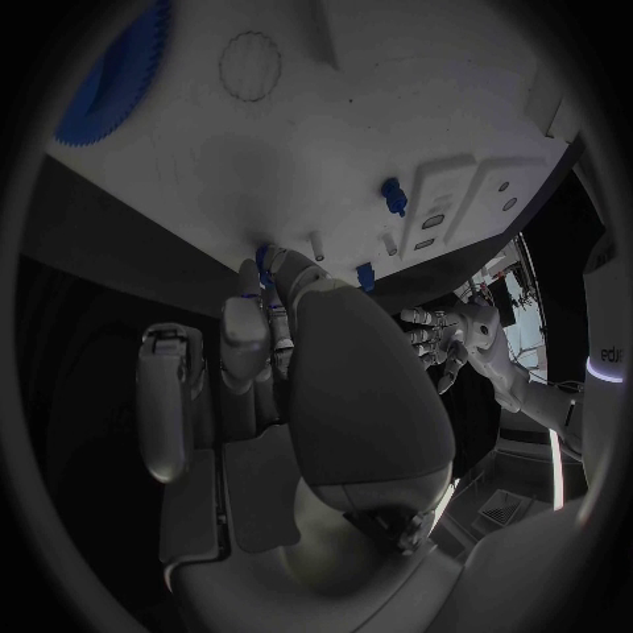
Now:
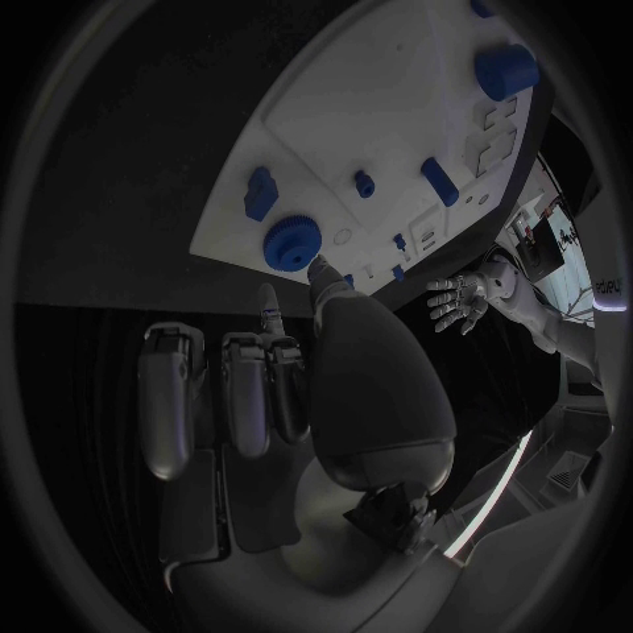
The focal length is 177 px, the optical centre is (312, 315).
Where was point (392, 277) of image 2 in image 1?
[351, 284]
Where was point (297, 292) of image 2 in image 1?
[157, 249]
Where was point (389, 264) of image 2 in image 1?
[355, 254]
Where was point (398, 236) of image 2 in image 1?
[394, 183]
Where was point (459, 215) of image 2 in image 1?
[478, 211]
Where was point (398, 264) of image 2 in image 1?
[368, 262]
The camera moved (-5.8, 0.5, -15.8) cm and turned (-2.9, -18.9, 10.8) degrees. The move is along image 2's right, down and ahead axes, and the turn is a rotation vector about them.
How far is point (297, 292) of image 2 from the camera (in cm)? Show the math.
Same point in image 1: (157, 249)
Lens distortion: too large to triangulate
Depth by eye ~ 28.5 cm
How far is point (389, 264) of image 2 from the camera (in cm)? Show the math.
Same point in image 1: (355, 254)
Lens distortion: too large to triangulate
Depth by eye ~ 31.1 cm
